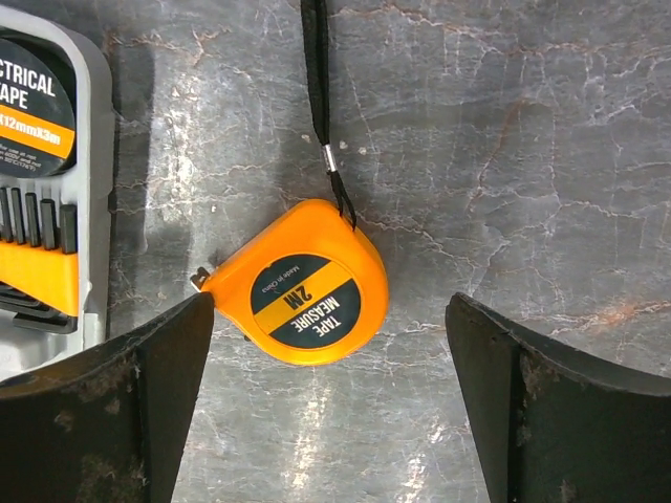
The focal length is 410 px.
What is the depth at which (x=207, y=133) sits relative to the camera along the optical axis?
0.482 ft

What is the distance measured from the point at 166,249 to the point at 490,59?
0.139 meters

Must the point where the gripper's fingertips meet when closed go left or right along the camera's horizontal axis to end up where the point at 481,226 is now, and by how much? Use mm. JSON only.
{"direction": "right", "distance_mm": 59}

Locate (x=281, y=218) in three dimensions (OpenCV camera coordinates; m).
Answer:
(-0.018, -0.012, 0.145)

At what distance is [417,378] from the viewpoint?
0.625ft

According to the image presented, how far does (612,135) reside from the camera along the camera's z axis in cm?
14.3

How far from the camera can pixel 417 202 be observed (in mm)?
155

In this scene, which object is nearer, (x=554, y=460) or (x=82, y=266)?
(x=554, y=460)

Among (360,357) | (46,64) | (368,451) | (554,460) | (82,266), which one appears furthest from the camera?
(368,451)

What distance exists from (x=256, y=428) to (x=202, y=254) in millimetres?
98

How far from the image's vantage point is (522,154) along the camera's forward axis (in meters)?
0.147

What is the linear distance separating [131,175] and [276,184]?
5.5 cm

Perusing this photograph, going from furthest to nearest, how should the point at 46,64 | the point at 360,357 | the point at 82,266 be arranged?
the point at 360,357
the point at 82,266
the point at 46,64

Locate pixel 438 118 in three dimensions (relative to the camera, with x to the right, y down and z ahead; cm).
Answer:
(3.7, -4.7, 14.3)

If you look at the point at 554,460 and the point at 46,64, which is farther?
the point at 46,64

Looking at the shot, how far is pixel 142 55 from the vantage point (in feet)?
0.449

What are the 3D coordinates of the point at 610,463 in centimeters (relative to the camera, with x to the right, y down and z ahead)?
(4.4, 3.4, 6.5)

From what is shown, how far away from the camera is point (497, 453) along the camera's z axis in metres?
0.105

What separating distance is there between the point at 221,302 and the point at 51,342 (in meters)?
0.078

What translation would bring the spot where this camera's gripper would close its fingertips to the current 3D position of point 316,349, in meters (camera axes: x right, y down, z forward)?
(-0.005, 0.020, 0.010)

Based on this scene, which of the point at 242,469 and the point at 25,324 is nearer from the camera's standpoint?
the point at 25,324

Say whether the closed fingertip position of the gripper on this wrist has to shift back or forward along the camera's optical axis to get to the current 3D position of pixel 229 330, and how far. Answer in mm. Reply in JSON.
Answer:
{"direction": "forward", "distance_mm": 33}

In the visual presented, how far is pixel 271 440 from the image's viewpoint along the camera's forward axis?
0.211m

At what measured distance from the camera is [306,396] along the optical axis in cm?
19.7

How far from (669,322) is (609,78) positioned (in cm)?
10.9

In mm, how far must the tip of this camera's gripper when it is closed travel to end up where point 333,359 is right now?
28

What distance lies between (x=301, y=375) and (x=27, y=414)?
14.0 centimetres
